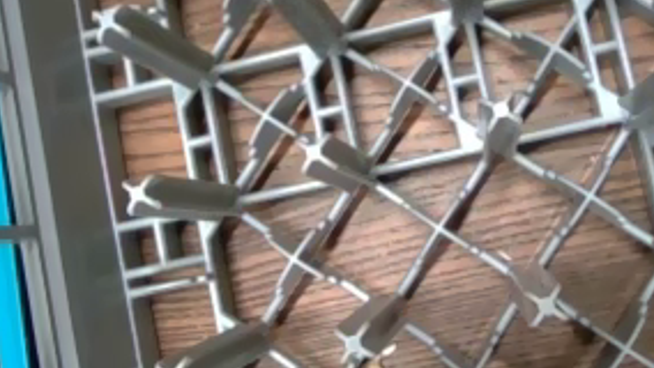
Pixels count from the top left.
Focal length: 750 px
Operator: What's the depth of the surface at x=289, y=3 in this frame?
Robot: 225 mm
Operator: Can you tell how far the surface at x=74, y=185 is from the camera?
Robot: 277 mm
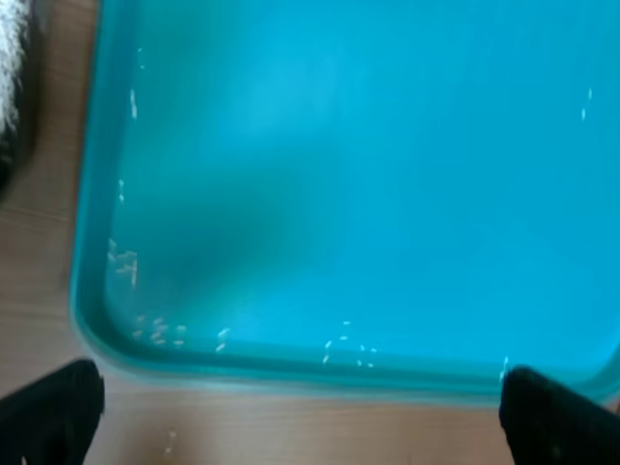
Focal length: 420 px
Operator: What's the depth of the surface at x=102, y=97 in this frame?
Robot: 191 mm
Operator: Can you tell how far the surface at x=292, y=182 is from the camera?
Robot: 234 mm
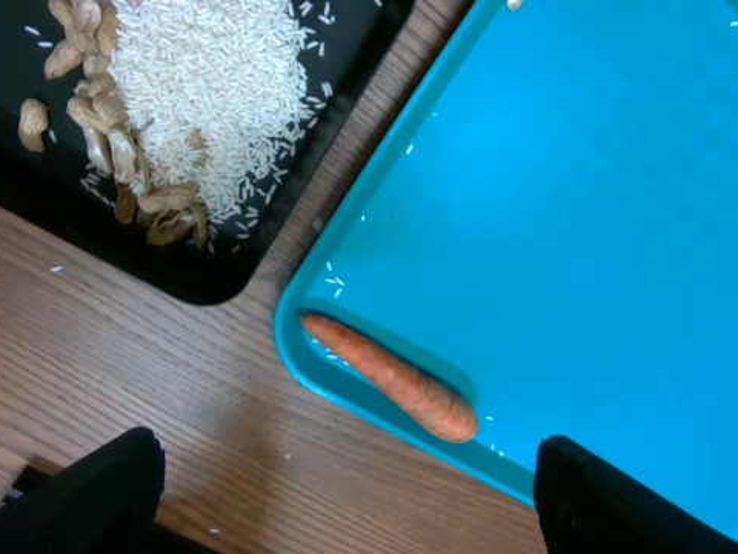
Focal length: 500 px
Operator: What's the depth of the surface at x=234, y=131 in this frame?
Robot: 248 mm
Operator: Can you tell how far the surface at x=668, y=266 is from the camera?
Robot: 299 mm
